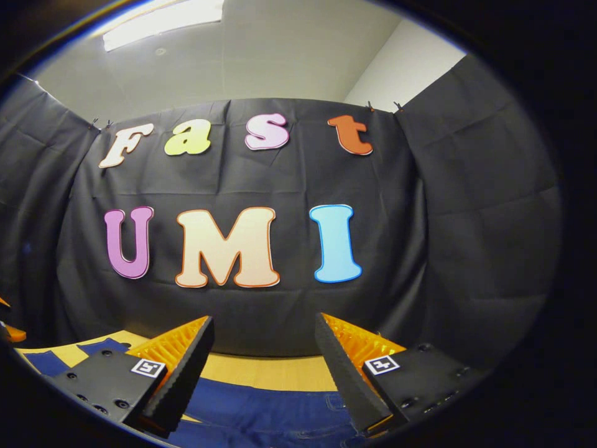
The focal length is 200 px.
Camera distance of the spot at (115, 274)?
Estimated at 62.5 cm.
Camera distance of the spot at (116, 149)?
Estimated at 79.2 cm.
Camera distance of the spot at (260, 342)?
Estimated at 66.0 cm.
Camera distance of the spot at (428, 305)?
Estimated at 77.7 cm.
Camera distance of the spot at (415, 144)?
Estimated at 99.4 cm.
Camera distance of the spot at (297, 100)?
Estimated at 106.1 cm.
